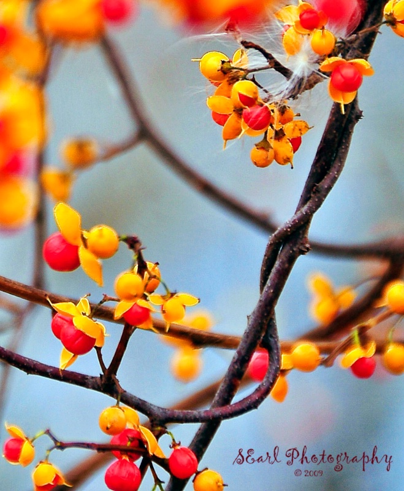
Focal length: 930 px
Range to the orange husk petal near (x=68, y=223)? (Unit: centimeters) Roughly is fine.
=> 20
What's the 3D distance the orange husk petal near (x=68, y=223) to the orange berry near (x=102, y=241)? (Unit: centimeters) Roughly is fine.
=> 1
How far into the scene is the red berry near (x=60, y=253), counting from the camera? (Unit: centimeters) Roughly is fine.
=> 20
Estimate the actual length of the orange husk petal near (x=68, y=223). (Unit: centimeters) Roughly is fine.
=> 1
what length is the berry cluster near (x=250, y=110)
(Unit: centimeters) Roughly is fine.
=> 3
